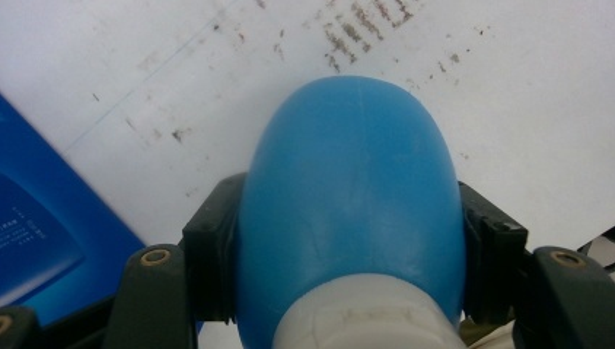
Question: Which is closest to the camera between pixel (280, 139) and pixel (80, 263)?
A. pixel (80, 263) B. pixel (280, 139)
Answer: B.

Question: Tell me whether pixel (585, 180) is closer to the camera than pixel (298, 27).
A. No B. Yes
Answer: A.

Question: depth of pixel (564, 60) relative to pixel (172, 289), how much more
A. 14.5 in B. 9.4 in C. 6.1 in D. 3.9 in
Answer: C.

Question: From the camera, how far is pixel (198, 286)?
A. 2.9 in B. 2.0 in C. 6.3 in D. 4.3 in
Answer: A.

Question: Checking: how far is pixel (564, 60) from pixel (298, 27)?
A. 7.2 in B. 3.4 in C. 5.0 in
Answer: A.

